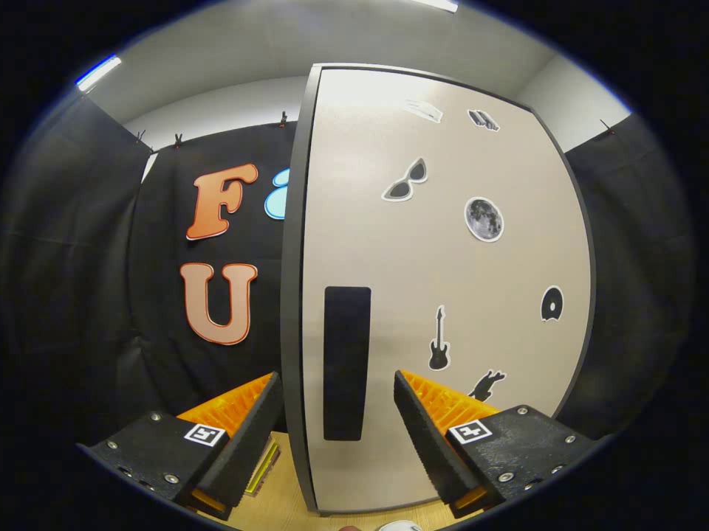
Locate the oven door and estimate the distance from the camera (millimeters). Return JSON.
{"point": null, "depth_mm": null}
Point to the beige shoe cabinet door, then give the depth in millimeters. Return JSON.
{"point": [444, 295], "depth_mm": 215}
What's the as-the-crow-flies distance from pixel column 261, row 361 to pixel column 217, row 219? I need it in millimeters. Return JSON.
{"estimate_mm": 614}
